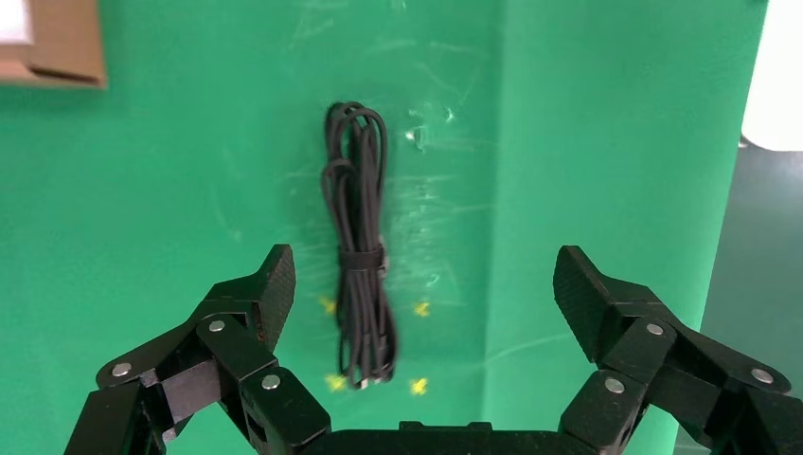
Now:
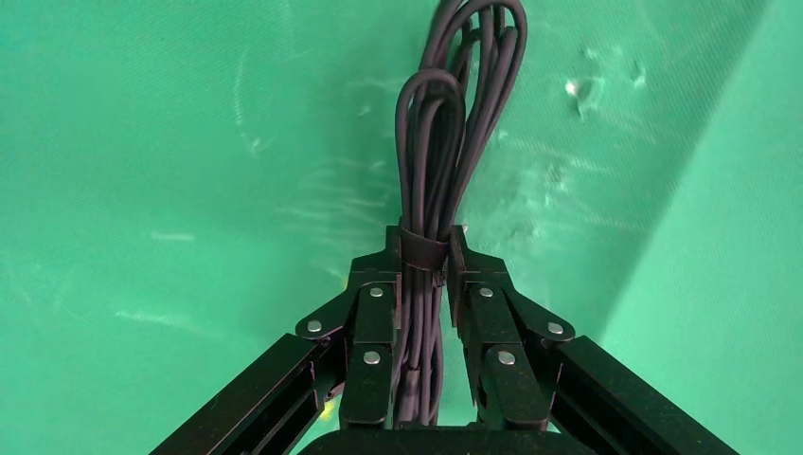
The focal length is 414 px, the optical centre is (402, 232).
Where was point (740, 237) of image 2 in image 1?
[516, 239]
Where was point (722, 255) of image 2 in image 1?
[509, 254]
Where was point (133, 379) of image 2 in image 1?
out of view
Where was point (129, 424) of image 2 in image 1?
out of view
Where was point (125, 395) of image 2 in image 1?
out of view
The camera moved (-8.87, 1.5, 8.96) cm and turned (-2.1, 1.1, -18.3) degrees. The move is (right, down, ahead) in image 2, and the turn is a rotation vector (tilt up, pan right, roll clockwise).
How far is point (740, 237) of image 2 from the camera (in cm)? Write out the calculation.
In image 1: (516, 239)
Lens distortion: small
Corrected for the turn = (516, 239) rotated by (2.1, -1.1, 18.3) degrees = (502, 258)
Parallax in x = 502 - 740 = -238 px
Pixels from centre = 502 - 402 = 100 px
Depth = (focal length * move right - pixels from centre * move ahead) / parallax = (414 * (-8.87) - 100 * 8.96) / (-238) = (-3672.18 - 896) / (-238) = -4568.18 / (-238) = 19.2 cm
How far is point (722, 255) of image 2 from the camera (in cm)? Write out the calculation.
In image 1: (509, 254)
Lens distortion: small
Corrected for the turn = (509, 254) rotated by (2.1, -1.1, 18.3) degrees = (491, 270)
Parallax in x = 491 - 722 = -231 px
Pixels from centre = 491 - 402 = 89 px
Depth = (focal length * move right - pixels from centre * move ahead) / parallax = (414 * (-8.87) - 89 * 8.96) / (-231) = (-3672.18 - 797.44) / (-231) = -4469.62 / (-231) = 19.3 cm
